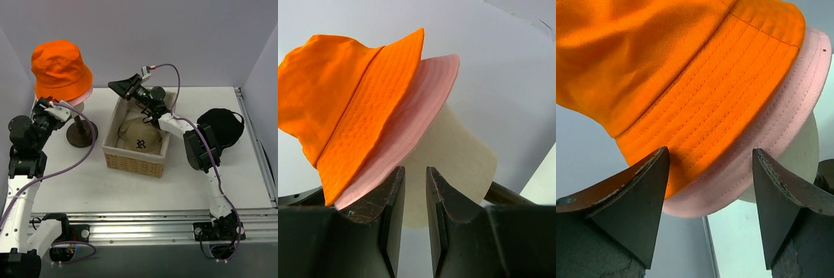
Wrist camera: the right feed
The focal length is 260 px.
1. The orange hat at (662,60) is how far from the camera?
Approx. 143 mm.
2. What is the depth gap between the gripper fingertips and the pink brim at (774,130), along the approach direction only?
Approx. 6 mm.
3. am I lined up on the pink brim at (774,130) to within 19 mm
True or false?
False.
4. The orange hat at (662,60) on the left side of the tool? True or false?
True.
